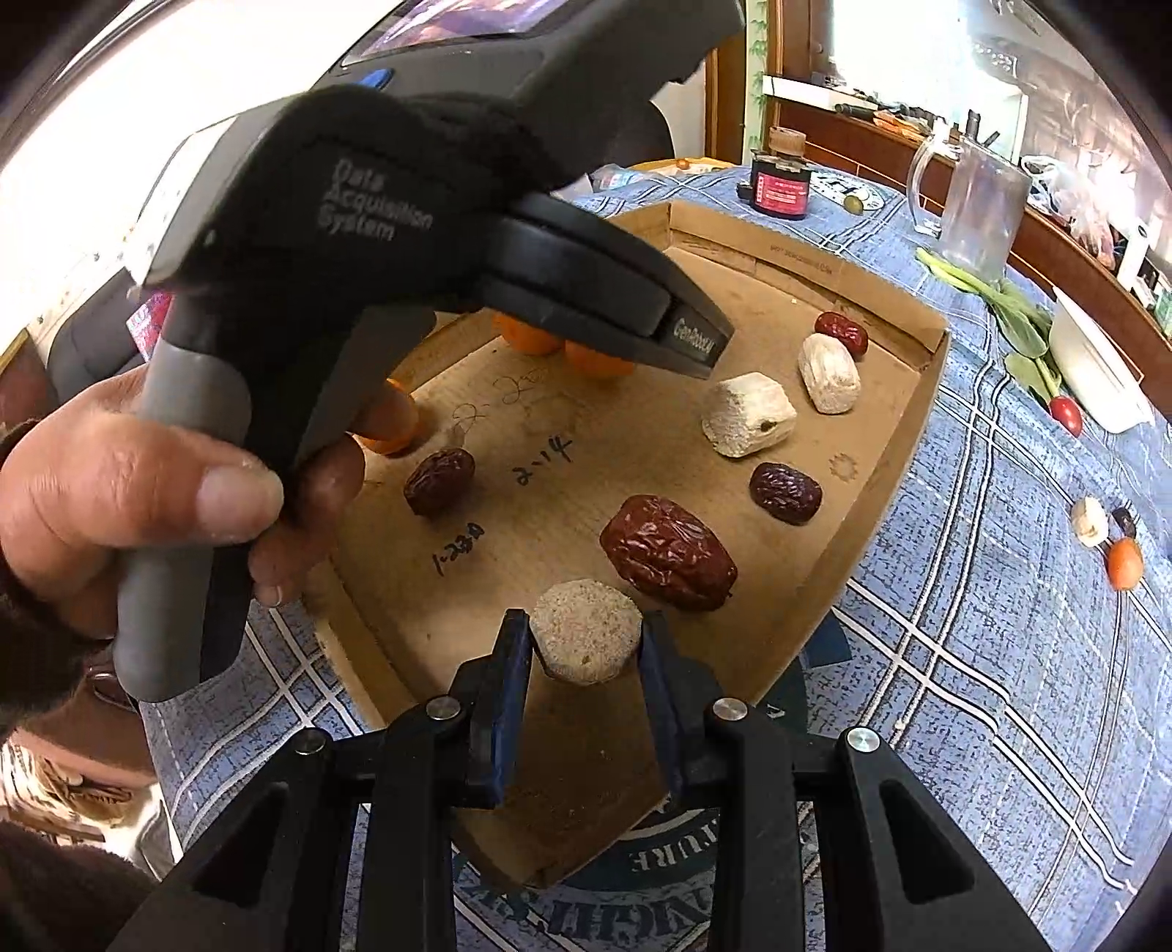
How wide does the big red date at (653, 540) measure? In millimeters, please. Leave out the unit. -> 28
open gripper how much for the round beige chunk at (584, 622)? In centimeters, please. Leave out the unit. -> 2.7
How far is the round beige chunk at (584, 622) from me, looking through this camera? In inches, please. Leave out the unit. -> 4.2
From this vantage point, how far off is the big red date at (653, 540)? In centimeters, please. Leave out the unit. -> 13.0
